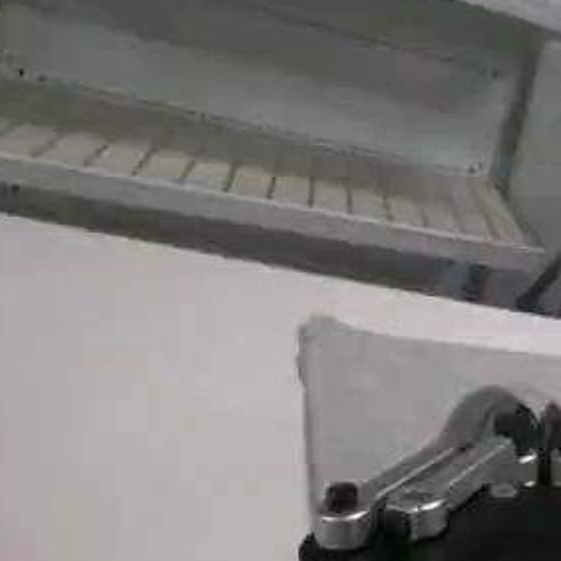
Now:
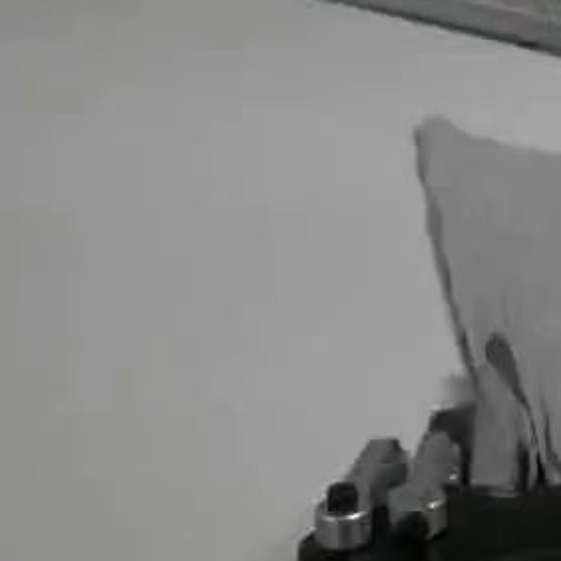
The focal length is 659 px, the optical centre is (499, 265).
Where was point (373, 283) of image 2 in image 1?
out of view
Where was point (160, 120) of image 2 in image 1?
[40, 488]
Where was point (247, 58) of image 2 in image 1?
[169, 364]
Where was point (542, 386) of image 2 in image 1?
out of view
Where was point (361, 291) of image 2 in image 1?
out of view
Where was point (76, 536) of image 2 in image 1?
out of view
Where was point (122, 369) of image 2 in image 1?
out of view
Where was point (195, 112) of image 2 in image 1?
[92, 465]
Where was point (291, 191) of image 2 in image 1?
out of view
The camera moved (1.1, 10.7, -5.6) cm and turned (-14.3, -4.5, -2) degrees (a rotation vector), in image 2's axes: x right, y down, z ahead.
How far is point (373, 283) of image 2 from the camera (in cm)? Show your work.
In image 1: out of view, so can't triangulate
Estimated depth ≈ 33.8 cm
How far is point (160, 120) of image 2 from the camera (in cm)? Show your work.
In image 1: (40, 488)
Lens distortion: too large to triangulate
Estimated depth ≈ 40.1 cm
